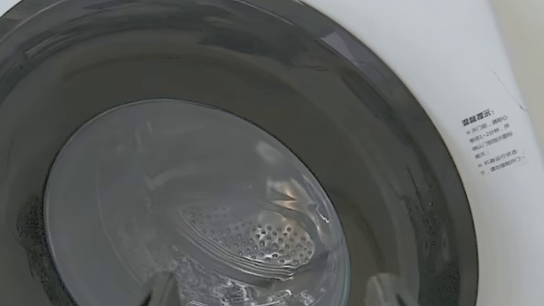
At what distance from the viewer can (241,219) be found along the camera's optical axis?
0.418m

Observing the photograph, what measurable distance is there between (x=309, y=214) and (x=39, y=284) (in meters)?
0.277

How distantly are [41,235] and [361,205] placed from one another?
30.1 centimetres

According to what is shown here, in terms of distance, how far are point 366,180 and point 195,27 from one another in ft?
0.484

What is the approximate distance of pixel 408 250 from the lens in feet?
1.036

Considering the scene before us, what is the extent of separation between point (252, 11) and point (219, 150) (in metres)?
0.124

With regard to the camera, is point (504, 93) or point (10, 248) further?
point (10, 248)

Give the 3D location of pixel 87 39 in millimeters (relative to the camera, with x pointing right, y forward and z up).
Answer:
(-124, 326, 76)

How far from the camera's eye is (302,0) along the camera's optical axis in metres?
0.302

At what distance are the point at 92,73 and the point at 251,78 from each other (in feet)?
0.388

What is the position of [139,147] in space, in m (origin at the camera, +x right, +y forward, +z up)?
(-0.110, 0.393, 0.004)

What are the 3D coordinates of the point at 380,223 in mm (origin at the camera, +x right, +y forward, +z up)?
(74, 316, -49)

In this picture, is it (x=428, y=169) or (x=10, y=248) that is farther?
(x=10, y=248)

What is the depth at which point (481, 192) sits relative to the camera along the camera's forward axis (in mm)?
320

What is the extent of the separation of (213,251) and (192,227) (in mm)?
31

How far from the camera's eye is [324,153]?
31.4cm

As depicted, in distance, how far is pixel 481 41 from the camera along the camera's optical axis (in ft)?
0.966

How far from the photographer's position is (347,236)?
0.330m

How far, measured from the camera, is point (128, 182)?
0.416 metres

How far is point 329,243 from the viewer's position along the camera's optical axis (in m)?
0.373
